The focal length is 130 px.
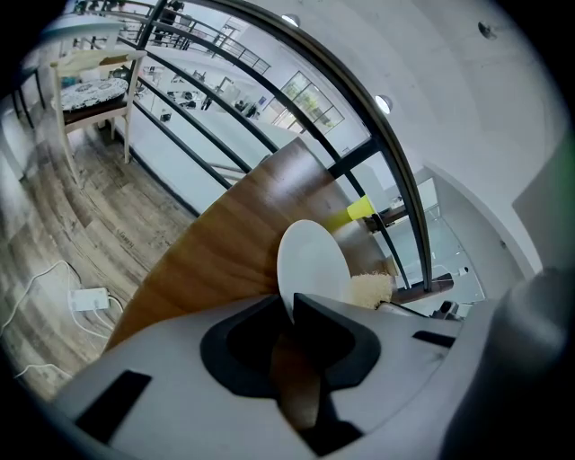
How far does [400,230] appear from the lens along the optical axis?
10.493 ft

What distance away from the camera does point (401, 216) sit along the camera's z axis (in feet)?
6.270

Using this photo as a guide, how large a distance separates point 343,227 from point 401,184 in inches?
16.96

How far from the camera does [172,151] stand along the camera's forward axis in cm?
60.9

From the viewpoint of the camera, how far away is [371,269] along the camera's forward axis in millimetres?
375

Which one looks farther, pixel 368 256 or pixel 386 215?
pixel 386 215

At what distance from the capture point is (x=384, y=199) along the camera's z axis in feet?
6.443

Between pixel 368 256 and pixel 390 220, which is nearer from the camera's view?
pixel 368 256

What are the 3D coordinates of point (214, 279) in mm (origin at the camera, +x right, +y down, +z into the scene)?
(-51, 35, 85)

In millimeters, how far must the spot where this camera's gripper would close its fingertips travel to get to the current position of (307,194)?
187

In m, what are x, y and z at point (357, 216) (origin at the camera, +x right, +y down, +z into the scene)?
(0.218, -0.043, 0.399)

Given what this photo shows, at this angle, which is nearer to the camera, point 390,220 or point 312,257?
point 312,257

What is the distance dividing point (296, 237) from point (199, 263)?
0.325 feet

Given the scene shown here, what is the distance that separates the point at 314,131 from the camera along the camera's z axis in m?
0.449

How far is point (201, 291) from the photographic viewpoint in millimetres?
76

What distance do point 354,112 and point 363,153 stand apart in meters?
0.154

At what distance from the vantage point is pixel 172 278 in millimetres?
66

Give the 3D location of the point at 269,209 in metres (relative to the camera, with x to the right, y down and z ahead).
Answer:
(-0.021, -0.023, 0.157)

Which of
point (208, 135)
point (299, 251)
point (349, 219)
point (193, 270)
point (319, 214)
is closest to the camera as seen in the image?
point (193, 270)

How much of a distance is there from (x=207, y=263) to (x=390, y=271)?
2.423 feet

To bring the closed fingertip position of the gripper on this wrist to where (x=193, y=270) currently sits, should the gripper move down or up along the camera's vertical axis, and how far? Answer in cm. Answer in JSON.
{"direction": "up", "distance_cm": 2.6}

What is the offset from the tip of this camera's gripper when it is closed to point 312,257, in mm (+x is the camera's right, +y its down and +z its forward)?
(22, -20, 51)

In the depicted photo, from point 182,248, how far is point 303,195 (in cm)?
19.8

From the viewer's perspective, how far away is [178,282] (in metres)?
0.068

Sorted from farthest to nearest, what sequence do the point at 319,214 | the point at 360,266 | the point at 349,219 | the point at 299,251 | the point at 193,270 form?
the point at 349,219 → the point at 360,266 → the point at 319,214 → the point at 299,251 → the point at 193,270

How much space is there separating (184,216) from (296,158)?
76.0 cm

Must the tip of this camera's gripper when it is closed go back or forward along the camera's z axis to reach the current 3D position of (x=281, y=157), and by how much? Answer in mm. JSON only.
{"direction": "forward", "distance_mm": 131}
